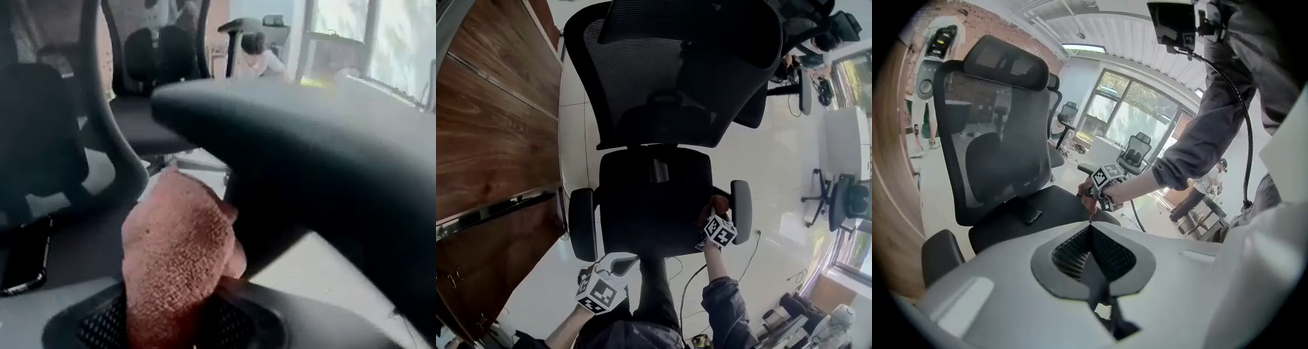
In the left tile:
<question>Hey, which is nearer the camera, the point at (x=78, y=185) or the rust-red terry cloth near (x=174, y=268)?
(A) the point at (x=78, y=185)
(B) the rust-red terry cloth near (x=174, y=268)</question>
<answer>B</answer>
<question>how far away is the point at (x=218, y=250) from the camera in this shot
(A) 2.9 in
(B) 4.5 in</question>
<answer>A</answer>
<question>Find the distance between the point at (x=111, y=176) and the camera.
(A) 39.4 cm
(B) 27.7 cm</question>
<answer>B</answer>
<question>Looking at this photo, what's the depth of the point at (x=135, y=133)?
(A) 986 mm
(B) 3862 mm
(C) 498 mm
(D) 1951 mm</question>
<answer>C</answer>
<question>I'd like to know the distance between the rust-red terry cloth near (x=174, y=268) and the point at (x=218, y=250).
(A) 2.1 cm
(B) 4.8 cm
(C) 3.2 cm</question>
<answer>A</answer>
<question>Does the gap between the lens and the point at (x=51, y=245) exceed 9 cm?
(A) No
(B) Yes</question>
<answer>B</answer>
